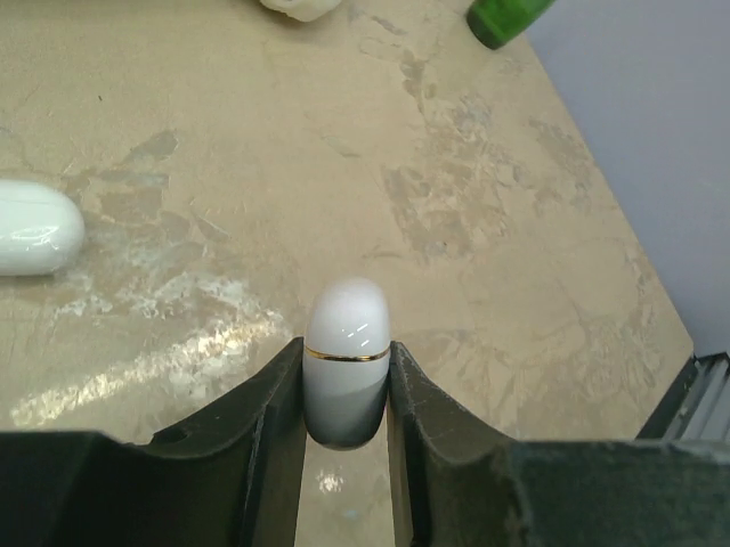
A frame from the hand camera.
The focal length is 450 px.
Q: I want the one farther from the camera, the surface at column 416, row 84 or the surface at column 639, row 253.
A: surface at column 639, row 253
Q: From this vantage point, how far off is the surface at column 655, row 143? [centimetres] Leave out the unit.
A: 56.9
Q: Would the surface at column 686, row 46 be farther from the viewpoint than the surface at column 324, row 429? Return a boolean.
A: true
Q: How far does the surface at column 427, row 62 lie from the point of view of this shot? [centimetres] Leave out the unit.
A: 43.2
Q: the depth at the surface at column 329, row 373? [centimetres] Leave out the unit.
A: 11.0
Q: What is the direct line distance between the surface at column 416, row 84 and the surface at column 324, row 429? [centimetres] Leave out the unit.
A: 36.8
